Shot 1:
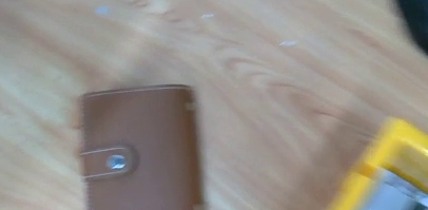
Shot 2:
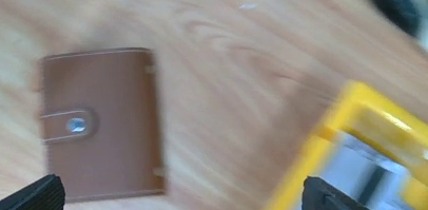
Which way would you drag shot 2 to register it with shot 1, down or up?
down
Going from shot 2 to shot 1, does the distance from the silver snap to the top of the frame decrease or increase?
increase
